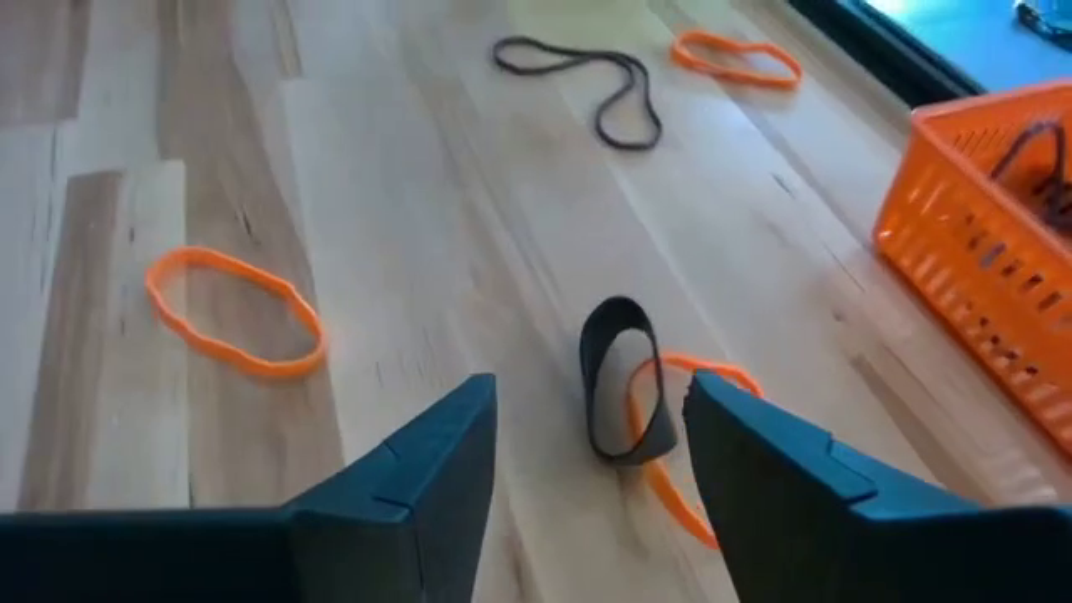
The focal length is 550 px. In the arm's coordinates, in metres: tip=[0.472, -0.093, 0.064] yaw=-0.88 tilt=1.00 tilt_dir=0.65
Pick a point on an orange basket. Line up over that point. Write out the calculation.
Orange basket: pixel (965, 240)
Going straight down, the gripper lands at: (568, 499)
Gap right in the image ≈ 0.140 m
Gap up in the image ≈ 0.080 m
Image right, in the arm's axes = (cos(yaw), sin(yaw)) = (cos(-0.88), sin(-0.88)) = (0.637, -0.771)
Image up, in the arm's axes = (-sin(yaw), cos(yaw)) = (0.771, 0.637)
Move = gap right * image right + gap up * image up = 0.140 * (0.637, -0.771) + 0.080 * (0.771, 0.637) = (0.151, -0.057) m
Goal = tip + move = (0.472, -0.093) + (0.151, -0.057) = (0.623, -0.150) m
Distance to move = sqrt(0.151^2 + (-0.057)^2) = 0.161 m
Lined up to begin with (within 0.02 m)? 0.161 >= 0.02, so no
